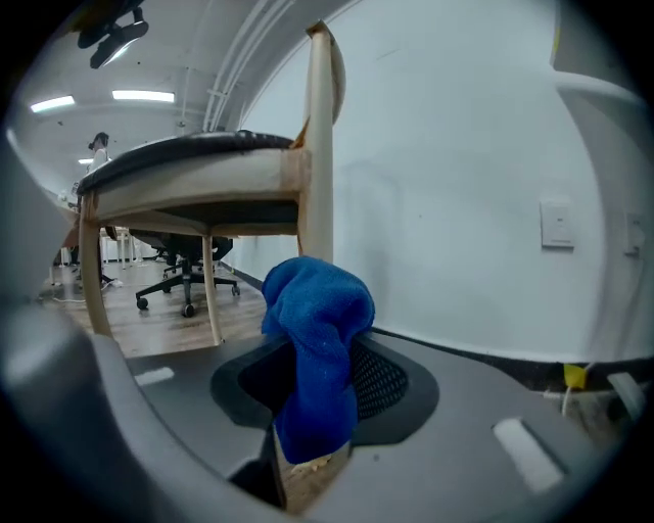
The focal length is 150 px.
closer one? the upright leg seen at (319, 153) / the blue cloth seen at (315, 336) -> the blue cloth
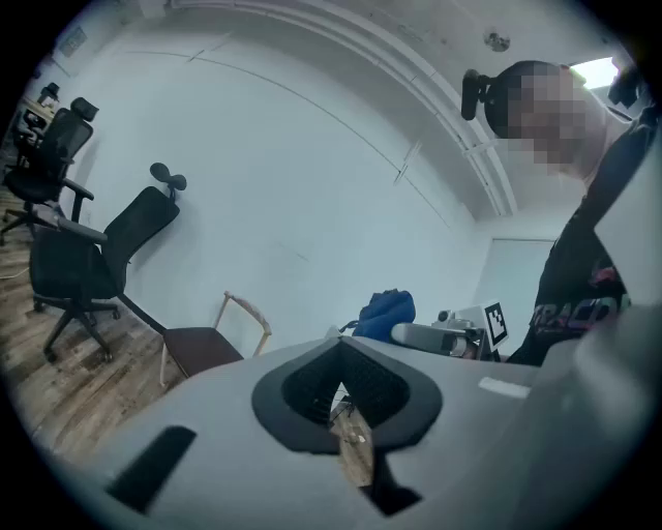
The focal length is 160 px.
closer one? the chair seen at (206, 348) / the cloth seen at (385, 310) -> the cloth
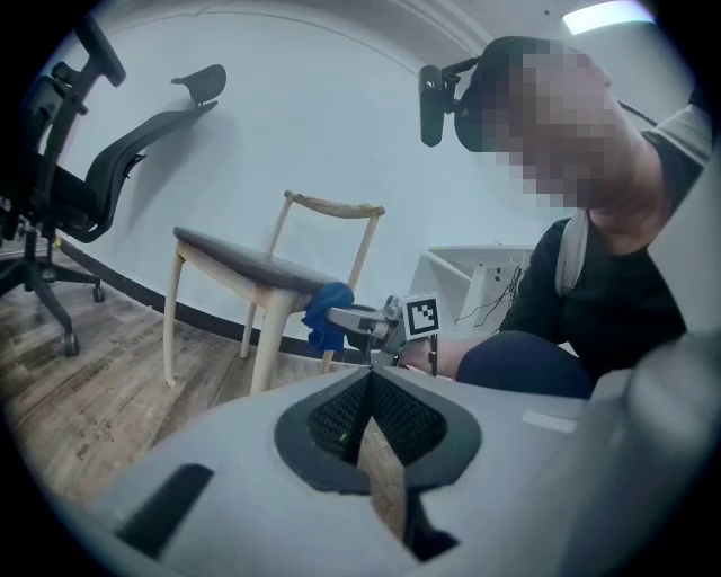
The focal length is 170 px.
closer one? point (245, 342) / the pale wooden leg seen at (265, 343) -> the pale wooden leg seen at (265, 343)
